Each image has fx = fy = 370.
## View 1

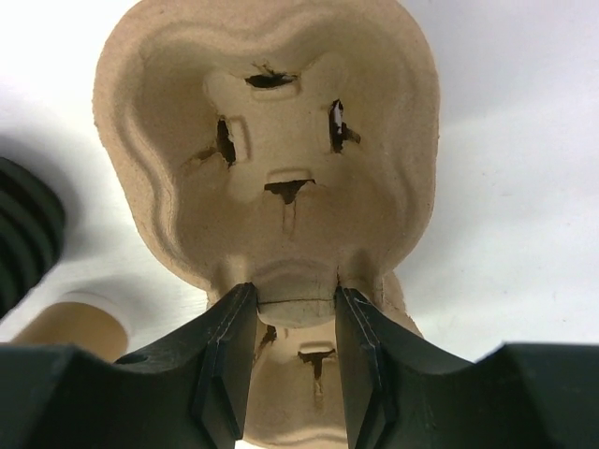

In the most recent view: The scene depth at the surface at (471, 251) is 9.3 inches.
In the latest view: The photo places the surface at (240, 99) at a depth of 5.2 inches.
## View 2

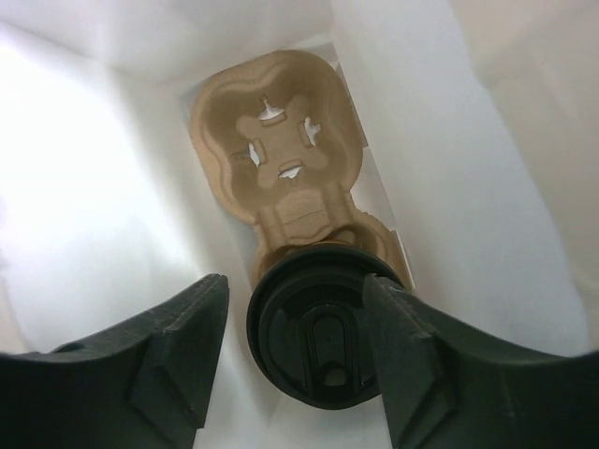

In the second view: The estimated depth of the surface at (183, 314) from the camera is 4.4 inches.
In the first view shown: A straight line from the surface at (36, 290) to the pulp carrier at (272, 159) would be 9.0 inches long.
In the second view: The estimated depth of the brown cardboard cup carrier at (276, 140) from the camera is 8.0 inches.
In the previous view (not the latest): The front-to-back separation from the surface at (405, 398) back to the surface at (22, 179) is 5.2 inches.
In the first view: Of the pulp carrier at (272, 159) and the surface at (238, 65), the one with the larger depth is the pulp carrier at (272, 159).
